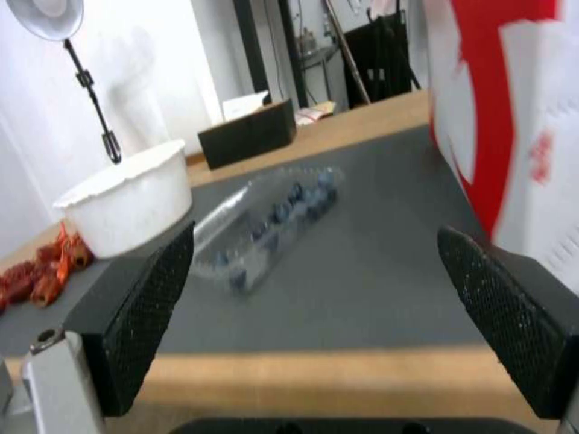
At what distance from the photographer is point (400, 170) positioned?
40.1cm

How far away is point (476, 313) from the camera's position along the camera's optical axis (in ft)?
0.324

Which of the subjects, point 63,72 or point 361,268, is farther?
point 63,72

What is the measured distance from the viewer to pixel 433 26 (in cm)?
26.8

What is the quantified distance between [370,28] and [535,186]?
8.314ft

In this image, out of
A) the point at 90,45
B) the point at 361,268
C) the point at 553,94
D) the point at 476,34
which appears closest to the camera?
the point at 553,94

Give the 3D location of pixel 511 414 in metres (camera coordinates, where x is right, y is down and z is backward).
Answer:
(0.115, 0.077, -0.151)

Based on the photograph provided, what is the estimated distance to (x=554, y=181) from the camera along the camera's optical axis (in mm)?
162

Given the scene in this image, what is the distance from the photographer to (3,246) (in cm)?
111.9

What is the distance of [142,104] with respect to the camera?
3.144 ft

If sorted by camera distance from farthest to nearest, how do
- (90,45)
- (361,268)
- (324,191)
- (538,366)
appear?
1. (90,45)
2. (324,191)
3. (361,268)
4. (538,366)

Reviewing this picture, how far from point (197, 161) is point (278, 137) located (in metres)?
0.321

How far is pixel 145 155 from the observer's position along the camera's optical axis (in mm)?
631

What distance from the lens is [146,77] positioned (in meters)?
0.923

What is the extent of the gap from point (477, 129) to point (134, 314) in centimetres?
24.2

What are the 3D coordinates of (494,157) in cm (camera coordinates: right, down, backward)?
(14.2, -3.1, -20.1)

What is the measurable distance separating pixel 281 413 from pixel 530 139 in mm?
196

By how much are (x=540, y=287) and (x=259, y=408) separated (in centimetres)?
17.3

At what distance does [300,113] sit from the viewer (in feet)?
4.551

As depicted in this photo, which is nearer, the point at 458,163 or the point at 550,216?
the point at 550,216

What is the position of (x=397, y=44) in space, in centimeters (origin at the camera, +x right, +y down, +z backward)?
(80.1, -96.9, -218.4)

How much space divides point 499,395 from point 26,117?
147.5cm

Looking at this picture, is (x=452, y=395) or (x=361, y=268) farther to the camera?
(x=361, y=268)
